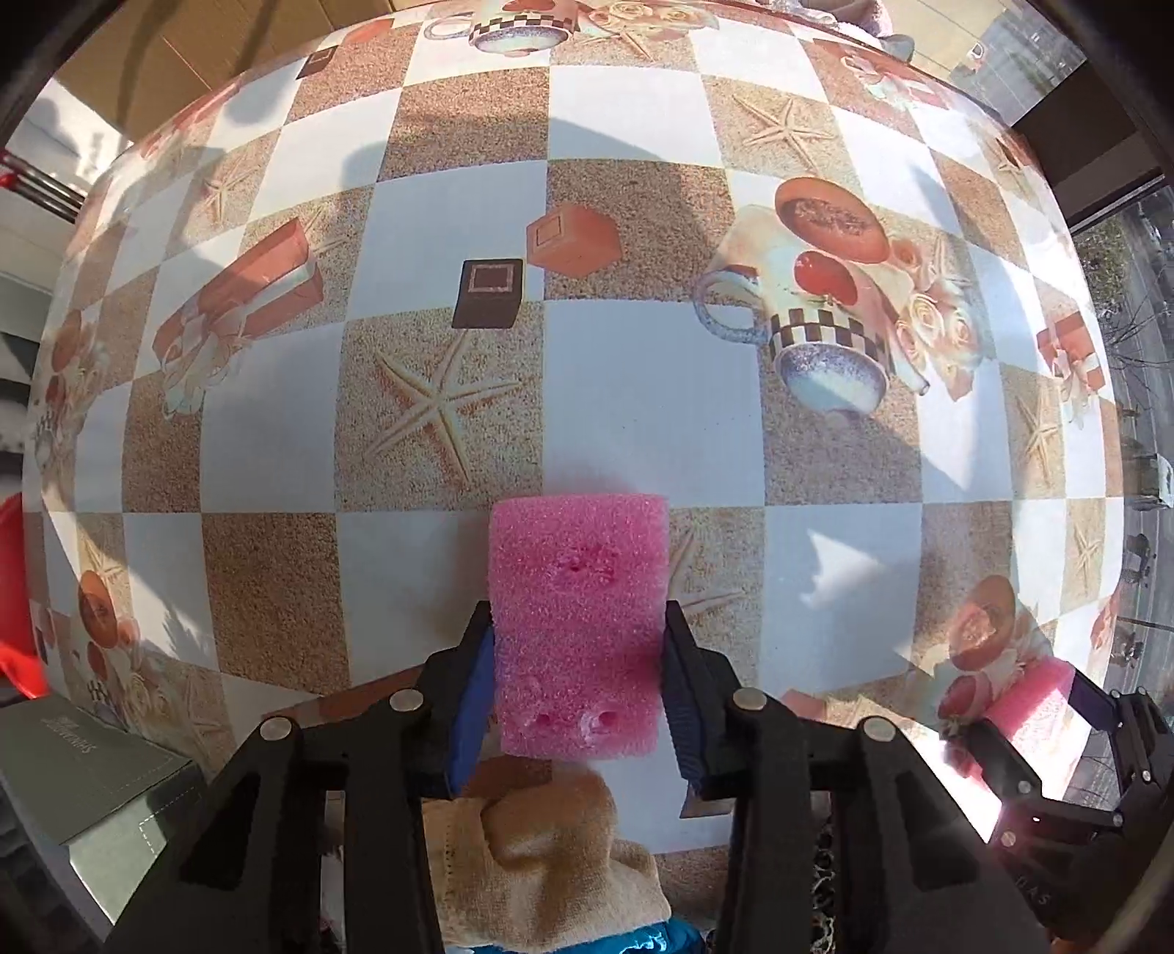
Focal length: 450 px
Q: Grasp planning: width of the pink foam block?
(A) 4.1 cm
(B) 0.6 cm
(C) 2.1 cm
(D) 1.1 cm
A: A
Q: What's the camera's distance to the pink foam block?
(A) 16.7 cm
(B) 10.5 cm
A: B
